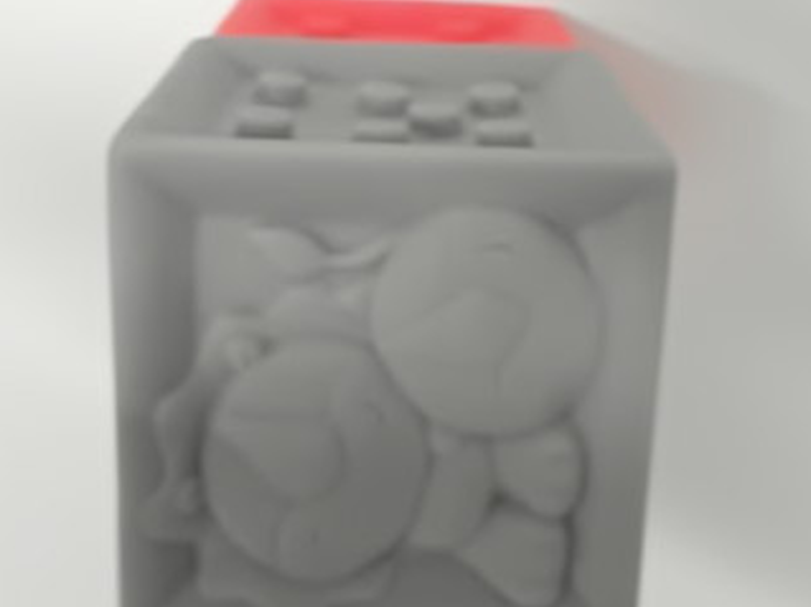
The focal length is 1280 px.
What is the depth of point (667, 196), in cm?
12.3
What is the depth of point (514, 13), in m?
0.218
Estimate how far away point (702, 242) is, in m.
0.235
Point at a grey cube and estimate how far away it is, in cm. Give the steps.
Pixel: (390, 252)
Edges: (117, 338), (656, 348)
Apparent size = sqrt((656 - 117)^2 + (348 - 338)^2) = 539 px
Real size: about 5.2 cm
Depth = focal length * real size / apparent size = 1280 * 5.2 / 539 = 12.3 cm
